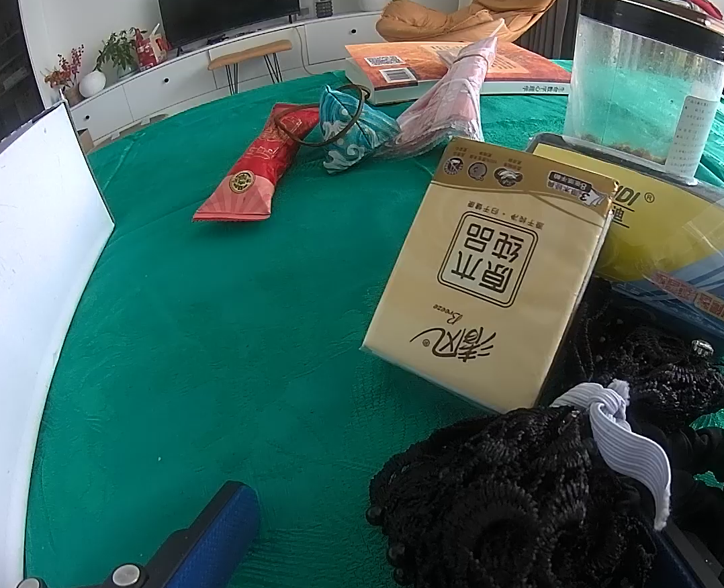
Give the depth of the book located at 413,62 relative to the camera.
Answer: 354 mm
Tell me the distance from the viewpoint to the pink packet located at 453,93.
Answer: 238 mm
Distance of the blue sachet located at 349,129 from the lens?
Answer: 228 mm
Work out whether the yellow plastic-wrapped package located at 694,240 or the green tablecloth located at 223,322 is the more distant one.
Answer: the green tablecloth
Tell me the distance from the viewpoint to the beige tissue pack located at 493,268.
Answer: 109 mm
